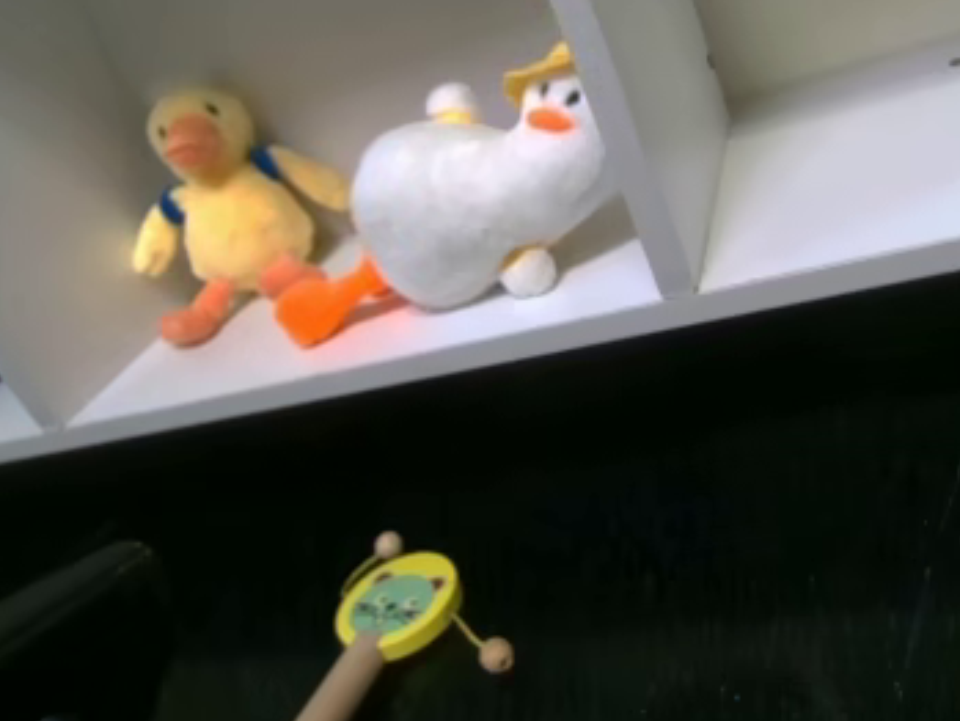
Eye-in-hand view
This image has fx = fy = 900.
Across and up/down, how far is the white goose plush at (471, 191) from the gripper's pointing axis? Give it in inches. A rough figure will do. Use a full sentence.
It's 2 inches to the left and 2 inches down in the gripper's frame.
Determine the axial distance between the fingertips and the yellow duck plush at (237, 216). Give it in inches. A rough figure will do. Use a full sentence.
The forward distance from the fingertips along the approach axis to the yellow duck plush at (237, 216) is 14 inches.
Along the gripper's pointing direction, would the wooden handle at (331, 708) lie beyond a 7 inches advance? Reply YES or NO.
NO
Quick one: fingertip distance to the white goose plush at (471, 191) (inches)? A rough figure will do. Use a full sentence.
The gap from the gripper tips to the white goose plush at (471, 191) is around 10 inches.
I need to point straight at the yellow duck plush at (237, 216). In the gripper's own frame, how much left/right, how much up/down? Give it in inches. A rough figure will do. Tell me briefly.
You'd move 8 inches to the left and 4 inches down.
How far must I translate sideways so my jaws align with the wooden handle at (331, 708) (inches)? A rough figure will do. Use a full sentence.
The sideways correction needed to align the end effector with the wooden handle at (331, 708) is 4 inches to the left.
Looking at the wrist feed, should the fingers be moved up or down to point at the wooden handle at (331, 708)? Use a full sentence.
As shown by the wrist cam, the gripper reaches the wooden handle at (331, 708) in aim by moving down.
